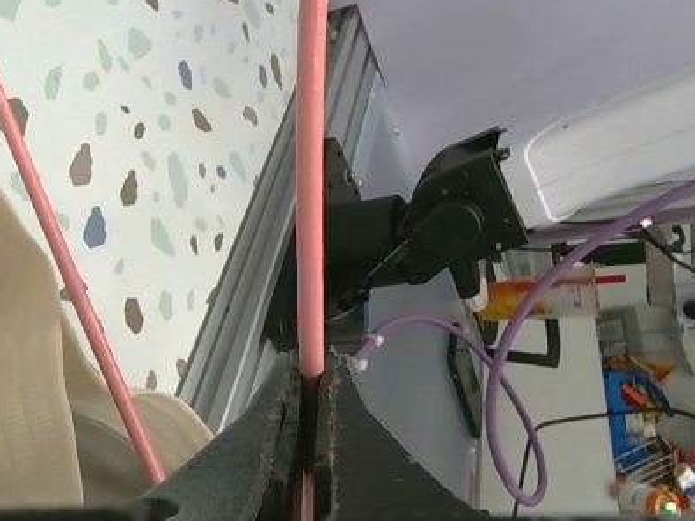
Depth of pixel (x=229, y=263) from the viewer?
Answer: About 390mm
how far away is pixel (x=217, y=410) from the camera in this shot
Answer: About 358mm
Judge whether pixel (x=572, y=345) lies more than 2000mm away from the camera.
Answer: Yes
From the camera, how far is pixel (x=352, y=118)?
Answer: About 624mm
